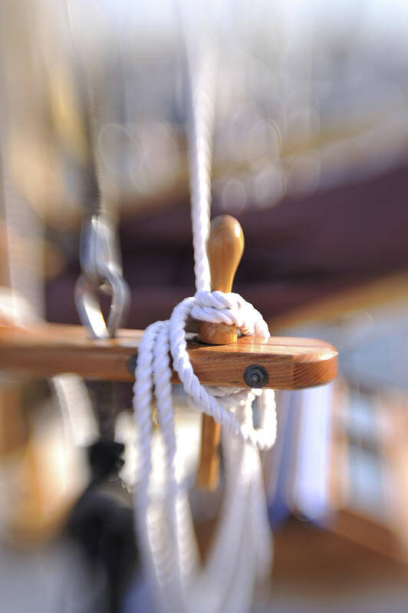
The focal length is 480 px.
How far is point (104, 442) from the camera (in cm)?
71.9
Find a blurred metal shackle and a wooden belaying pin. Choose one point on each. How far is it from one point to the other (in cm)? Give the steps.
Blurred metal shackle: pixel (100, 278), depth ~ 56.7 cm
Wooden belaying pin: pixel (218, 332), depth ~ 52.0 cm
Difference in the image plane ~ 15.1 cm
Depth difference = 56.7 - 52.0 = 4.7 cm
Straight-line distance = sqrt(difference in the image plane**2 + depth difference**2) = sqrt(15.1**2 + 4.7**2) = 15.8 cm
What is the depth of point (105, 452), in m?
0.718
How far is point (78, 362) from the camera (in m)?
0.534
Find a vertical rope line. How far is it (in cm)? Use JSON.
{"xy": [201, 153], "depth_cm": 64.1}
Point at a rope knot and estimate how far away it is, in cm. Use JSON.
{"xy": [228, 311], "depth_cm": 51.2}
